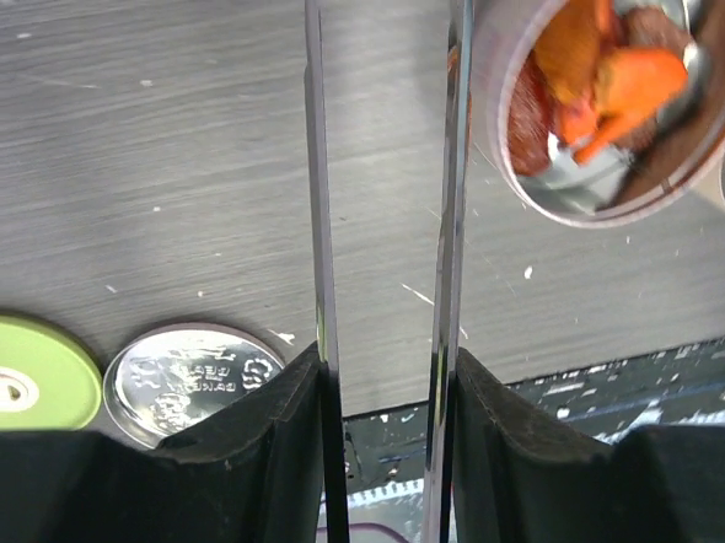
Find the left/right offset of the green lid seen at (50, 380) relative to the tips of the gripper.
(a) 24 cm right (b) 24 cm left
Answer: b
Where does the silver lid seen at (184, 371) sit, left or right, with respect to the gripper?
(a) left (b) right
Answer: a
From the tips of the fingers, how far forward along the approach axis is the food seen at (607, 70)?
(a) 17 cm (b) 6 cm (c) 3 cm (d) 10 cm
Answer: a
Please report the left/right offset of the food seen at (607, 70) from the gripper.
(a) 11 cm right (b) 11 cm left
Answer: a
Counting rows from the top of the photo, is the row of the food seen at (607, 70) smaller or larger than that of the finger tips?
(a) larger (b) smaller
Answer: b
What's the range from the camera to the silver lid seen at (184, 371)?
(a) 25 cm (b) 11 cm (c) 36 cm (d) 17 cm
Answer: c
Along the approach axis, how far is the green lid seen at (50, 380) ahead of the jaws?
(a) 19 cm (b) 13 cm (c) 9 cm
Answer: c
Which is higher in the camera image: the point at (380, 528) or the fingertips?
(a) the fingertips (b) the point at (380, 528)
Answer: a
